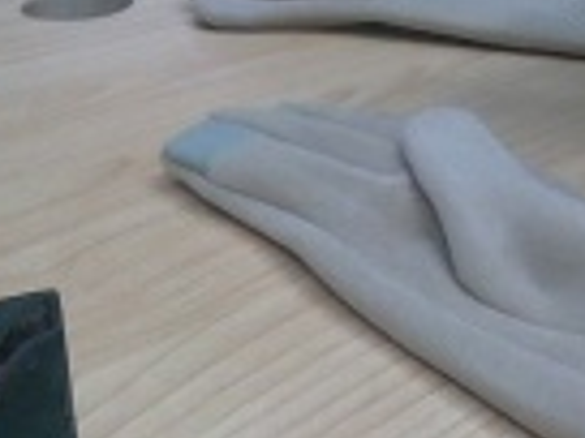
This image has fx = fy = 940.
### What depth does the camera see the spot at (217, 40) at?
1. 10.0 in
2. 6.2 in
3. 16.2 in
3

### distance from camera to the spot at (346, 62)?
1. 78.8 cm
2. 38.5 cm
2

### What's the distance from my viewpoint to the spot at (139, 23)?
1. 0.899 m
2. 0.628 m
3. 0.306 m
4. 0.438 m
4

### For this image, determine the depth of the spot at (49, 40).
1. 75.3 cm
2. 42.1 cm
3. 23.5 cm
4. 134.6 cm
2

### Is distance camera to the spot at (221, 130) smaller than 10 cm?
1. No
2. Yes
1

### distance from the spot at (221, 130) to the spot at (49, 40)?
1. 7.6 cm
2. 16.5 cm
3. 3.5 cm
2

